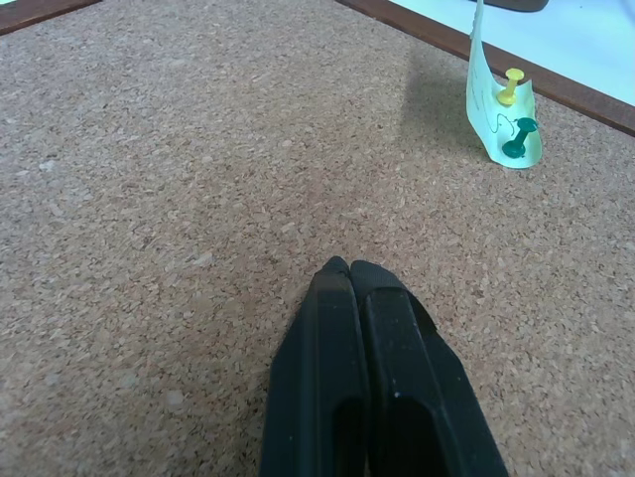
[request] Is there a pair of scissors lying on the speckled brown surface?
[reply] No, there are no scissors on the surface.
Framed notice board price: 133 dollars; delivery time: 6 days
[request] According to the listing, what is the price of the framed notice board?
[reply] 133 dollars
[request] What's the distance to the green pin at 515,141 from the camera position?
[reply] About 140 mm.
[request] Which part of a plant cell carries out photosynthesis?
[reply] The chloroplast
[request] camera to the yellow pin at 511,82 distance pls
[reply] About 151 mm.
[request] When you look at this picture and think about how far things are from the camera, which would you say is nearer, the spot at pixel 400,209 or the spot at pixel 317,69?
[reply] The spot at pixel 400,209.
[request] What's the z-distance of the spot at pixel 139,157 from the camera?
[reply] About 125 mm.
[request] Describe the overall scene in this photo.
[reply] A black gripper with its fingers closed points over a speckled cork board edged with dark wood. Toward the upper right, a pale green piece of paper is held by a yellow pushpin and a green pushpin. A white surface and part of a dark object show beyond the board's edge.
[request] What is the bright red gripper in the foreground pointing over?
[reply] The gripper is black, and it points over a cork board.
